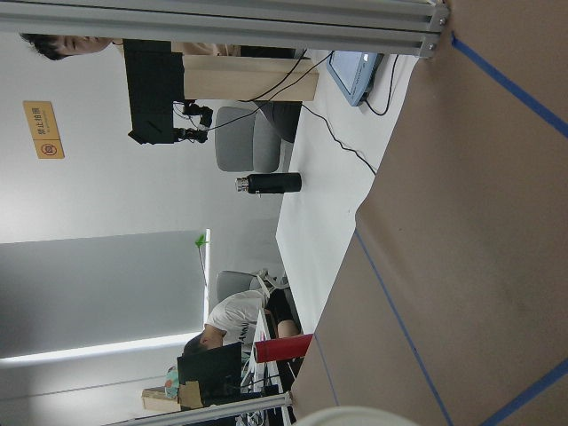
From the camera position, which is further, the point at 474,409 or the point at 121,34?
the point at 474,409

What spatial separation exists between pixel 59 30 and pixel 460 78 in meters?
0.457

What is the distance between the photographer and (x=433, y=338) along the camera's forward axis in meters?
0.592

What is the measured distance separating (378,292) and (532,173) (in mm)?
384

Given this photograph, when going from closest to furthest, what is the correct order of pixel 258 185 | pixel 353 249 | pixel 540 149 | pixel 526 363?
pixel 540 149, pixel 526 363, pixel 353 249, pixel 258 185

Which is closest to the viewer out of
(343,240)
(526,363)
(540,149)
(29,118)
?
(540,149)

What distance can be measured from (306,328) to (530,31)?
1.227 meters

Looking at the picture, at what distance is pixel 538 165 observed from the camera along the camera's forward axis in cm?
40.8

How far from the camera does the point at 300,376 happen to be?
123.7 centimetres

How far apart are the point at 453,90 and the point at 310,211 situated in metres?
0.882

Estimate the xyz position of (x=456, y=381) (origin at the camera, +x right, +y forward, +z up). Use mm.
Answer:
(229, 548, -227)

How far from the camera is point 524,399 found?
0.441 m

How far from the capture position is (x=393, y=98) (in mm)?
845

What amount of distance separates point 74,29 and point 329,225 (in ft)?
2.964

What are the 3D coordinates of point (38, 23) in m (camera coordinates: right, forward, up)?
(-0.247, 0.410, 0.189)

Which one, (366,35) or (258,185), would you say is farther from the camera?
(258,185)

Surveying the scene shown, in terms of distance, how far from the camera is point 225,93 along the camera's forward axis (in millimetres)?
1209

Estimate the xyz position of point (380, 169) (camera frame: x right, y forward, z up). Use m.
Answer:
(0.164, 0.707, 0.073)

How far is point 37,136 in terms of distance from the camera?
2537 millimetres

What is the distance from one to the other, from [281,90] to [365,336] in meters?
0.761

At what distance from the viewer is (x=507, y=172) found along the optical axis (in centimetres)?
44.7

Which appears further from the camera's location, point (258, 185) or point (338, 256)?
point (258, 185)

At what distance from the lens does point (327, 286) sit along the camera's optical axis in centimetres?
125.2
